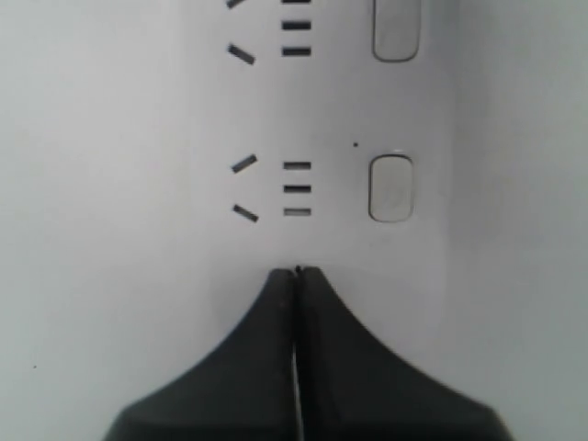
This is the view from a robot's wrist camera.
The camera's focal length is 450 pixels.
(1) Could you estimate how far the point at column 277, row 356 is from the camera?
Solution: 7.4 cm
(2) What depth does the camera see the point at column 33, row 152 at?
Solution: 15.2 cm
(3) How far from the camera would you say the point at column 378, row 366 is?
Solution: 7.1 cm
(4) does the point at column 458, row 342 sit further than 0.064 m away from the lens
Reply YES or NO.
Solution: YES
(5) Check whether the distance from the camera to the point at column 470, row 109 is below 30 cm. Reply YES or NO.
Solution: YES
